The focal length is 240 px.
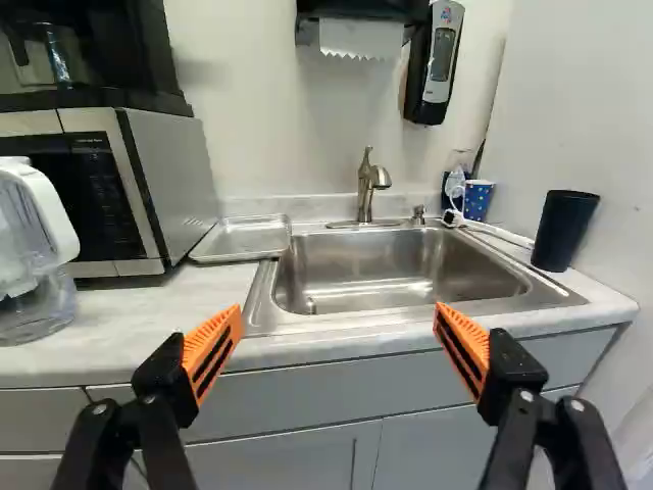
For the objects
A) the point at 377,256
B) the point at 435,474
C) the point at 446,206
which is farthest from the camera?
the point at 446,206

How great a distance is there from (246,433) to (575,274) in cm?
74.7

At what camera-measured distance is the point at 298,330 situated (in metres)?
0.38

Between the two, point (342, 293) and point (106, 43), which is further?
point (342, 293)

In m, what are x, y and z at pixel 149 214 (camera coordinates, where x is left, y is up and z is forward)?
(0.339, 0.073, 0.439)

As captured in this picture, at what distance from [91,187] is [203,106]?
1.510 ft

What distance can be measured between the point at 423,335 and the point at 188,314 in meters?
0.39

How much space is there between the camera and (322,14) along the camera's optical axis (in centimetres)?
51.6

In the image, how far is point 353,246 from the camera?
0.81 metres

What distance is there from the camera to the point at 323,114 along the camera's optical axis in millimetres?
777

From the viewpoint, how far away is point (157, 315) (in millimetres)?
414

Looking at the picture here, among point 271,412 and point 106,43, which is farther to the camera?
point 106,43

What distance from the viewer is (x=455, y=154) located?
83.7 centimetres

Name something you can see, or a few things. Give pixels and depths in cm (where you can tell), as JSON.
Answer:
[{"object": "sink", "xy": [398, 266], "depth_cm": 84.6}, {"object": "blue dotted cup", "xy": [478, 199], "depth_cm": 77.8}, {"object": "white cord", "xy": [500, 233]}, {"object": "metal tray", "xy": [245, 237], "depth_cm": 75.3}, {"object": "dark cup", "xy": [564, 231], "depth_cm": 49.9}, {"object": "microwave", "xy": [133, 188], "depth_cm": 41.0}]

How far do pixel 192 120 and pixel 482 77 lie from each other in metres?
0.90

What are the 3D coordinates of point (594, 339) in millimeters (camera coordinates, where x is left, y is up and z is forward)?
(-488, -160, 448)

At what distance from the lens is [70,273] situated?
1.485ft

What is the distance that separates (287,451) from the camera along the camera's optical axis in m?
0.46
